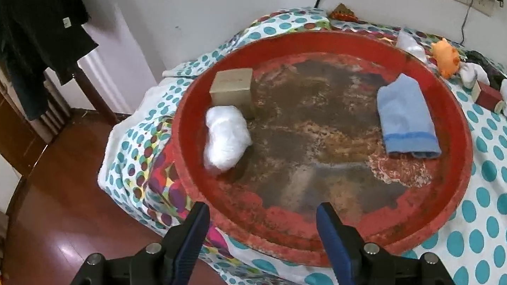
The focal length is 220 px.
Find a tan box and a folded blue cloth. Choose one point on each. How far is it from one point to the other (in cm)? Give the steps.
Tan box: at (232, 87), depth ≈ 22.2 cm
Folded blue cloth: at (407, 119), depth ≈ 18.0 cm
Offset across the image ≈ 17.9 cm
Depth offset = 22.2 - 18.0 = 4.2 cm
Distance = sqrt(offset across the image^2 + depth offset^2) = sqrt(17.9^2 + 4.2^2) = 18.4 cm
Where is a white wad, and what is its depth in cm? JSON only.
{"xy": [227, 140], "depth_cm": 18.8}
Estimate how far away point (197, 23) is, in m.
0.574
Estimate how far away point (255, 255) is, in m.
0.159
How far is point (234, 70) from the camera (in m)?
0.241
